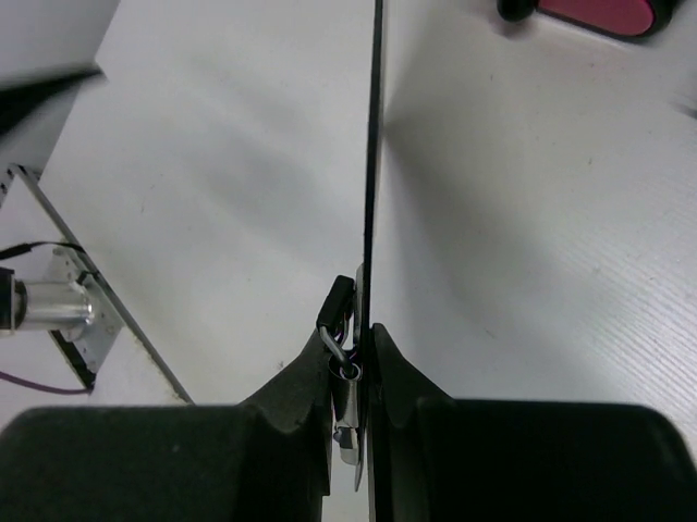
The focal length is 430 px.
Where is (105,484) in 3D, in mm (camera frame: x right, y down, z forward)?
(-18, 16, 30)

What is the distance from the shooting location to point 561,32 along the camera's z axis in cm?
32.5

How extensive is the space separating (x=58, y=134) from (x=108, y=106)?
0.770 feet

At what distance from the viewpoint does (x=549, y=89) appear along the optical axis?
0.33m

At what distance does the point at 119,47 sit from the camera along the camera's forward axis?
0.61m

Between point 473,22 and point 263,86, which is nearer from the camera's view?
point 473,22

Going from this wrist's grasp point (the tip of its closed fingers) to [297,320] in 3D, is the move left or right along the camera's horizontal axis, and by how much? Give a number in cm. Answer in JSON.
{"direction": "left", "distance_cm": 5.3}

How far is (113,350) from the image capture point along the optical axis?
0.55 metres

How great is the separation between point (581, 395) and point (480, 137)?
210 mm

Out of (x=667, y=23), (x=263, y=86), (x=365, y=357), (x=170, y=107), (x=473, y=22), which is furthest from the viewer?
(x=170, y=107)

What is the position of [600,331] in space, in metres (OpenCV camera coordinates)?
(0.172, 0.047, 0.296)

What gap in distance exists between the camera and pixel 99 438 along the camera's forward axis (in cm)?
3.2

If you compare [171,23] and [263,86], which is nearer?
[263,86]

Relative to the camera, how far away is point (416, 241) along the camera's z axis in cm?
36.8

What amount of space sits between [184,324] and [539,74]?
439 mm

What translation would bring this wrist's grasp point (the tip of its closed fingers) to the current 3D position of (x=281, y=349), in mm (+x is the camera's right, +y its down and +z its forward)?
(-70, 62, 278)

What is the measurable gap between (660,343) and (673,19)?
22.1 cm

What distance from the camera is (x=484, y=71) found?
0.35 m

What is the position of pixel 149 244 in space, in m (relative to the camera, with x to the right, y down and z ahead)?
(-0.259, -0.025, 0.540)

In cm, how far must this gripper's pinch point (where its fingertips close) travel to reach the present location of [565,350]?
22.3

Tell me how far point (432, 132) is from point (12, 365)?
2.397 feet

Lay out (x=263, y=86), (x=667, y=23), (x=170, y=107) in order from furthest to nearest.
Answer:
(x=170, y=107)
(x=263, y=86)
(x=667, y=23)

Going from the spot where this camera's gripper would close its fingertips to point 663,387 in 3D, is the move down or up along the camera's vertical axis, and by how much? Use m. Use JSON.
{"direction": "down", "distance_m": 0.058}

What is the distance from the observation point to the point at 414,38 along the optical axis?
0.39 m

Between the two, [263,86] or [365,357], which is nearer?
[365,357]

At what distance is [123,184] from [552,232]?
53.7cm

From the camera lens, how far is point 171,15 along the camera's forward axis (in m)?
0.56
